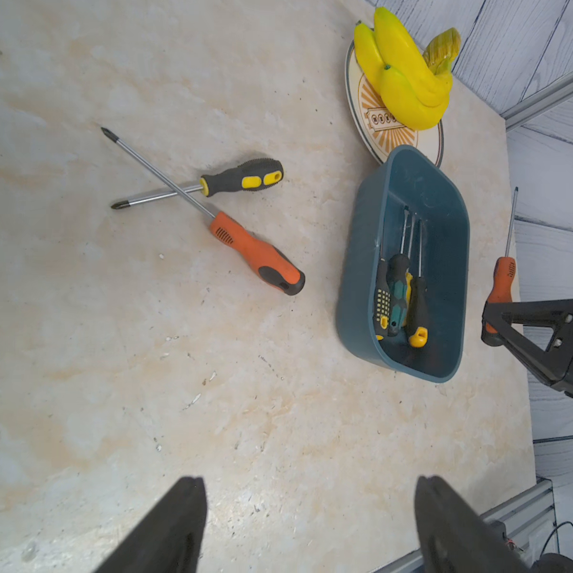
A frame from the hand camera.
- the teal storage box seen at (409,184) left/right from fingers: 14.5 cm to the right
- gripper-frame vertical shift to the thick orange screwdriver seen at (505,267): 2.4 cm down
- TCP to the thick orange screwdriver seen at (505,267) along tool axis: 22.6 cm
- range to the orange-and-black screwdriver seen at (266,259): 29.1 cm
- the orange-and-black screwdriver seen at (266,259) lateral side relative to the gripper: left
